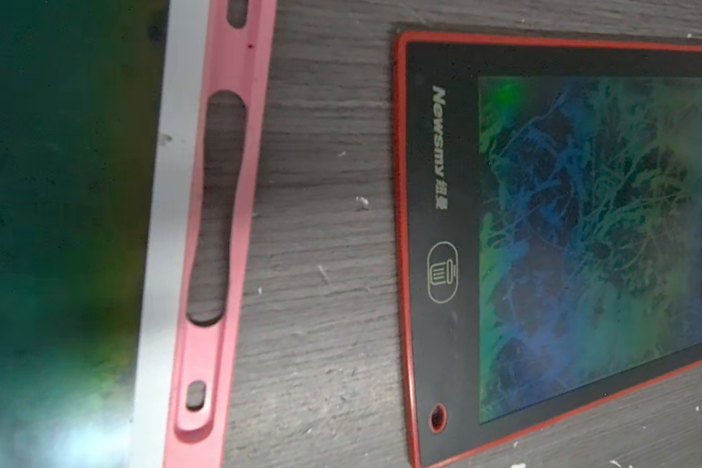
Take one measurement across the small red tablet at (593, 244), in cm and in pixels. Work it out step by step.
Actual size: about 14.2 cm
Opposite edges: (588, 407), (601, 40)
Apparent size = sqrt((601 - 588)^2 + (407 - 40)^2) = 367 px
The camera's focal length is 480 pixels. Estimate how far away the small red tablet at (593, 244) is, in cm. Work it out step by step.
Distance = focal length * actual size / apparent size = 480 * 14.2 / 367 = 18.6 cm
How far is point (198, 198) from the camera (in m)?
0.126
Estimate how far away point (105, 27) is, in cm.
11.0
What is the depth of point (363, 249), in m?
0.154
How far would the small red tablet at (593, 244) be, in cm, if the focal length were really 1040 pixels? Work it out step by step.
Distance = focal length * actual size / apparent size = 1040 * 14.2 / 367 = 40.2 cm
